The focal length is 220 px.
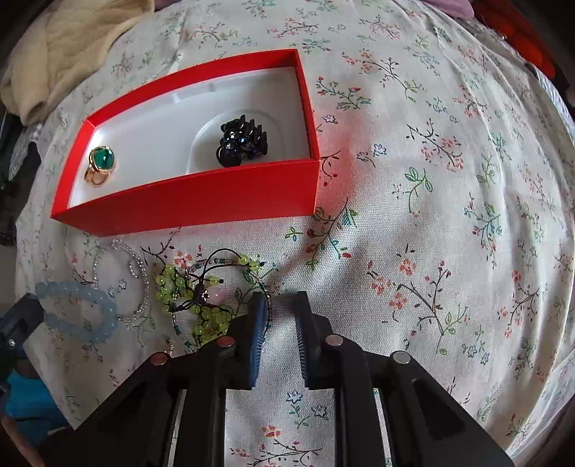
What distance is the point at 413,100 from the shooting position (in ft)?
0.454

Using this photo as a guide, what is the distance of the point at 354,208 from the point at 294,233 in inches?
1.51

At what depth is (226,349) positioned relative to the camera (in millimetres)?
73

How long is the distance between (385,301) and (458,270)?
0.058m

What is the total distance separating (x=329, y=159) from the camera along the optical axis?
14.0cm

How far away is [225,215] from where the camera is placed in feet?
0.404

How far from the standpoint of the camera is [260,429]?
0.104 meters

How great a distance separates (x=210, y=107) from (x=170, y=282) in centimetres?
11.4

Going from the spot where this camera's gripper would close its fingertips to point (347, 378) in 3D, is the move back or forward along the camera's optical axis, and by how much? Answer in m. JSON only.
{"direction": "back", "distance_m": 0.069}

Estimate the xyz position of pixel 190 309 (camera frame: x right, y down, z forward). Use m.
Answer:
(-0.055, 0.040, 0.122)

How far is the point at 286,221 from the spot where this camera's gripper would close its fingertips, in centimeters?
4.9

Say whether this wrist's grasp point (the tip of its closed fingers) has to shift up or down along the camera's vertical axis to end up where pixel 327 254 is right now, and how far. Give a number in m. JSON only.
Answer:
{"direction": "up", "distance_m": 0.030}

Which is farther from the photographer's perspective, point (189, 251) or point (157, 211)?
point (189, 251)

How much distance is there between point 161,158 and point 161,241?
2.18 inches

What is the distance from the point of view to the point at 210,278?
128 millimetres

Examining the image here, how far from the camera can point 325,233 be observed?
0.123 metres

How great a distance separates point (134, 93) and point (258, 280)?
0.543 ft

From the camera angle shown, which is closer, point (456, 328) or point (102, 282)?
point (456, 328)

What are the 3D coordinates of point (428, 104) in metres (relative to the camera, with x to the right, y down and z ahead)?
(0.133, -0.125, 0.136)

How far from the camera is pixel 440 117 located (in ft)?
0.436

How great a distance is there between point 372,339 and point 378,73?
21.7 cm

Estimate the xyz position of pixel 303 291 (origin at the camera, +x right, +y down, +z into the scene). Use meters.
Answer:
(0.012, 0.027, 0.118)

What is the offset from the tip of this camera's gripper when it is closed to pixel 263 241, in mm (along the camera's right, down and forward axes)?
(-11, -37, 1)

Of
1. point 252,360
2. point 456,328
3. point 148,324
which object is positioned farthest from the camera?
point 148,324

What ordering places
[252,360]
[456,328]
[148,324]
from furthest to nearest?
[148,324], [456,328], [252,360]

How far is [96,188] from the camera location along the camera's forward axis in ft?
0.379
